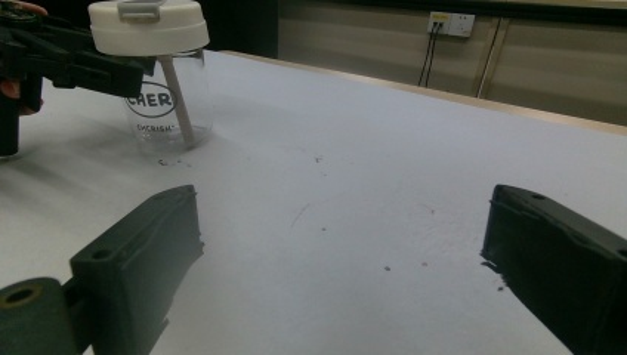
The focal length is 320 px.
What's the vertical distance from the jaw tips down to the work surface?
~7.2cm.
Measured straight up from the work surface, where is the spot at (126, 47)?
~9.0cm.
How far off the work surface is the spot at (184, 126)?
~2.4cm.
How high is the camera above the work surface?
~13.8cm.
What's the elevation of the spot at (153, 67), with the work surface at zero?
~7.6cm.
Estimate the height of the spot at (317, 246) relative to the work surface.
~0.0cm.
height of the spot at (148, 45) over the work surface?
~9.1cm.
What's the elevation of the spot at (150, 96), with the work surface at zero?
~5.3cm.
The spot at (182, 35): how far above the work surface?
~9.6cm.
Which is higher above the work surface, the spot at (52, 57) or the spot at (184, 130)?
The spot at (52, 57).
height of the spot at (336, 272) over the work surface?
~0.0cm.
